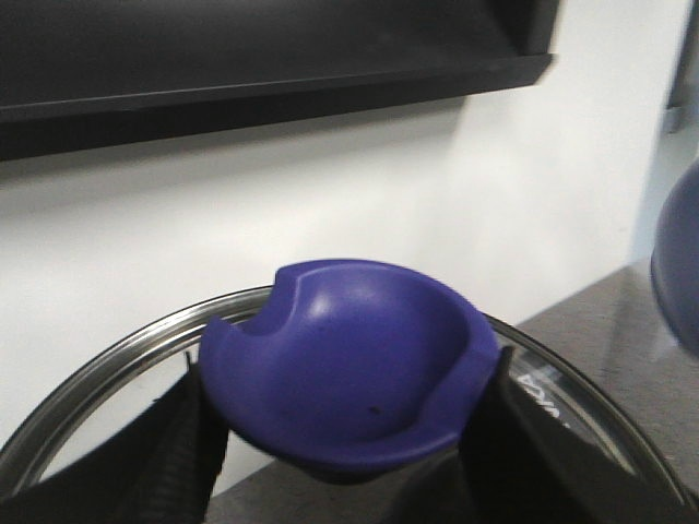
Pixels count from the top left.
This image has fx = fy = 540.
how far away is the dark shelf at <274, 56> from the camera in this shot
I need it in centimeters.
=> 29.0cm.
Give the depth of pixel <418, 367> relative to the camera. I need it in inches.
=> 4.7in.
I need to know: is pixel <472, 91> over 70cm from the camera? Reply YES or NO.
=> NO.
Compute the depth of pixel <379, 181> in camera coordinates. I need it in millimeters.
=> 441mm.
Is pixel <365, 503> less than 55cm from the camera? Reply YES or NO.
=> YES.
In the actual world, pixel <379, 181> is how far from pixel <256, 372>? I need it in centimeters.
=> 34.1cm.
